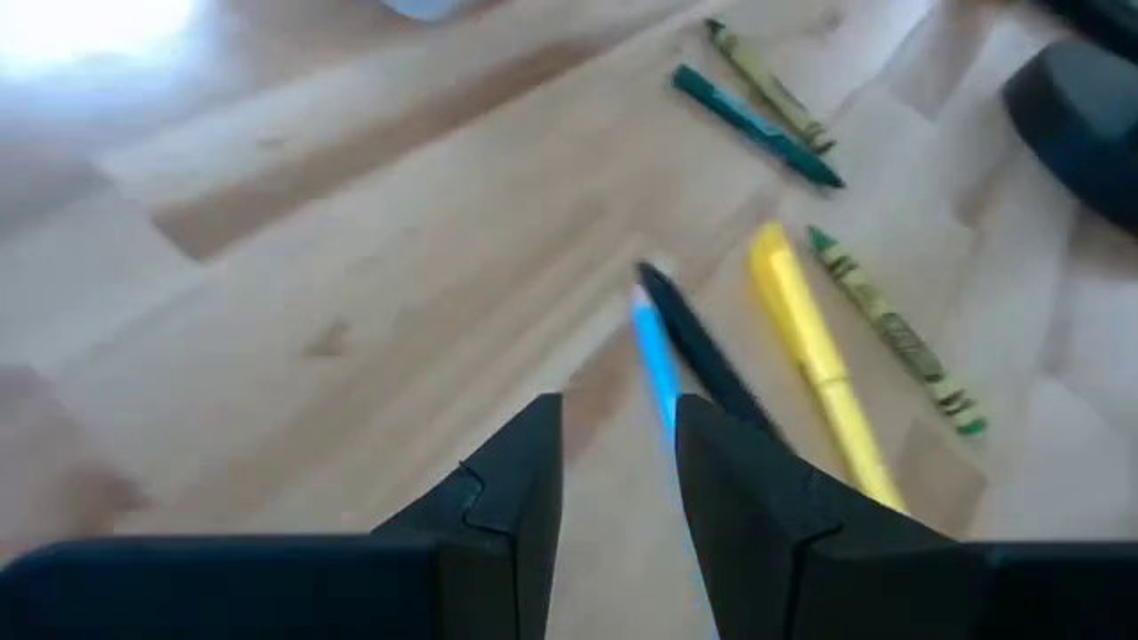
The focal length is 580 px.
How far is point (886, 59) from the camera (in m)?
0.344
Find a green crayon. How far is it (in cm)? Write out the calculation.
Pixel: (950, 397)
Edge pixels: (807, 228), (978, 430)
Apparent size = √((978 − 807)² + (430 − 228)²) = 265 px
Physical size ≈ 10.0 cm
Distance from the camera = focal length × physical size ÷ apparent size = 580 × 10.0 ÷ 265 = 21.9 cm
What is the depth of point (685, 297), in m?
0.202
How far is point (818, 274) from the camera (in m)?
0.231
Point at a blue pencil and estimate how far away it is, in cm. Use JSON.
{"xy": [646, 319], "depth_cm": 19.0}
